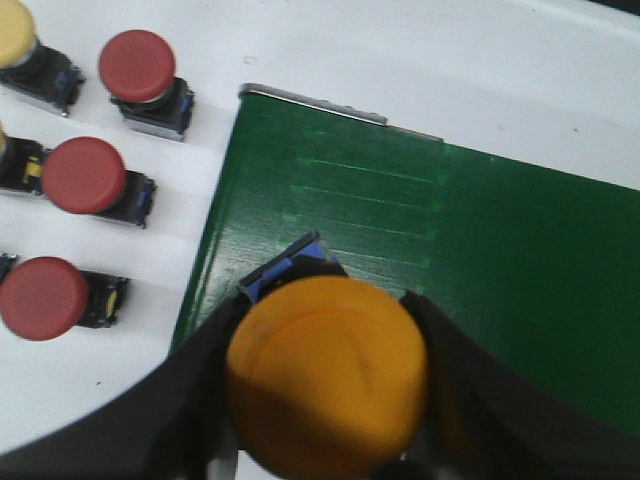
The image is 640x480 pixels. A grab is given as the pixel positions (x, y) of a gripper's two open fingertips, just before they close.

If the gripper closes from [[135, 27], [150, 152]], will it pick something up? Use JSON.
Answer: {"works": true}

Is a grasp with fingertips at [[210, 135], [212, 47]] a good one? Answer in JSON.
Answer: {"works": false, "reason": "slips"}

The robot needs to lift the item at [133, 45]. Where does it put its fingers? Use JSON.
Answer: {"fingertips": [[99, 112], [199, 65]]}

